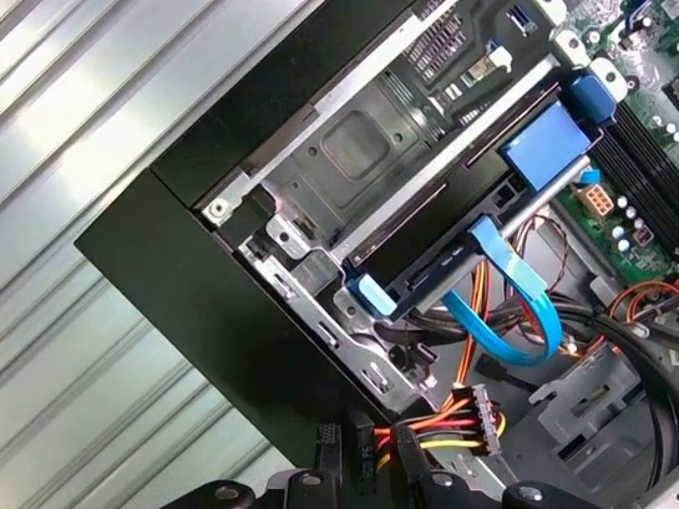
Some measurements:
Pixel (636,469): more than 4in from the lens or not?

Yes

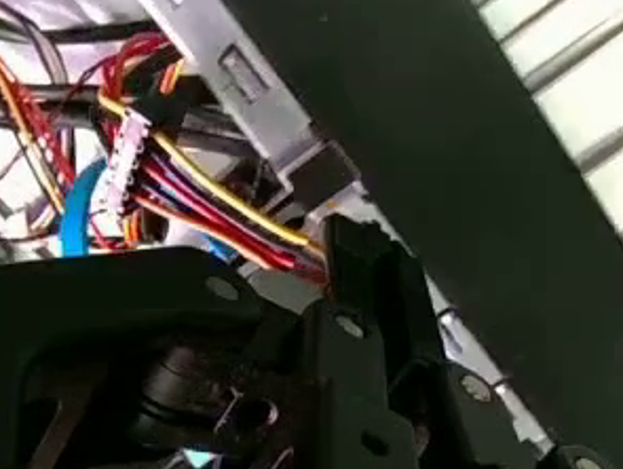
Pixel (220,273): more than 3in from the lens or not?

Yes

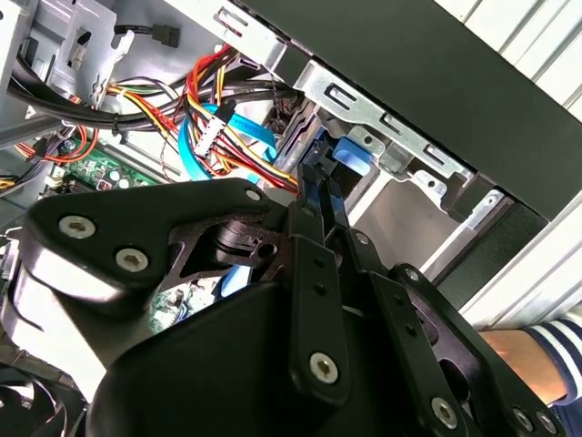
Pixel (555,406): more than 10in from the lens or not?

Yes

